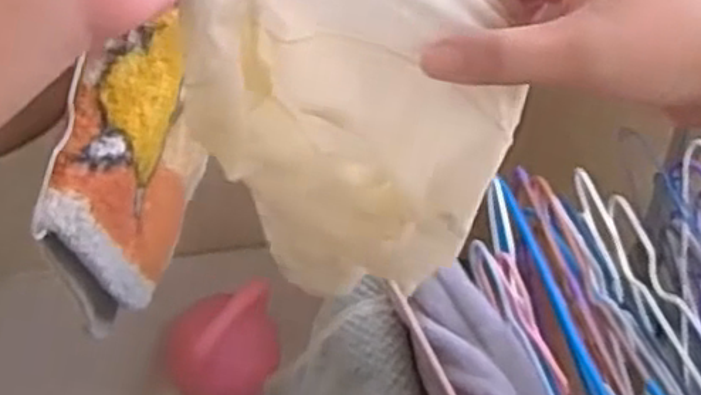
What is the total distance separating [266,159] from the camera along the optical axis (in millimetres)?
424

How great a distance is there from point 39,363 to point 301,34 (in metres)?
1.57

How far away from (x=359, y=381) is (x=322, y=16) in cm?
34.4

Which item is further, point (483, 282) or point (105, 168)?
point (105, 168)

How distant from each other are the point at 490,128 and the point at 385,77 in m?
0.07

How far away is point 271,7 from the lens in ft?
1.11

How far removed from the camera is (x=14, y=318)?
1711 mm

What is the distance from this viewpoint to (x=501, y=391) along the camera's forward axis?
0.55 m

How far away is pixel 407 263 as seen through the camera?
56.6 cm

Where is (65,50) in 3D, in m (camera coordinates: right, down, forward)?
(-0.094, -0.048, 0.294)

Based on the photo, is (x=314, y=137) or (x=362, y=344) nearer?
(x=314, y=137)

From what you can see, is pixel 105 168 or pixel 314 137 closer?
pixel 314 137

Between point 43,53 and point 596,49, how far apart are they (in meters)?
0.20

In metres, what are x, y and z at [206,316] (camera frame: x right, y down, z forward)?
(-0.235, 0.193, 1.496)

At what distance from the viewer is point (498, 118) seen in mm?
419

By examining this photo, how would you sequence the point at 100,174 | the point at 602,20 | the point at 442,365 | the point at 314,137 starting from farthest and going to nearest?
the point at 100,174, the point at 442,365, the point at 314,137, the point at 602,20

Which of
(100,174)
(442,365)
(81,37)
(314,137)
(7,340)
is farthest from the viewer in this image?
(7,340)

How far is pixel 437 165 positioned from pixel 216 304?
112.8 cm

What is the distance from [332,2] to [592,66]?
0.10m

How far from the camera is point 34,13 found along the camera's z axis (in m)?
0.28

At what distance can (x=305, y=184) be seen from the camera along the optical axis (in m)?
0.45

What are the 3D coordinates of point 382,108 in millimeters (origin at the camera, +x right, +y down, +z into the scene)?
(14, -38, 396)

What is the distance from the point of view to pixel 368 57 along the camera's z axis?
1.206 feet
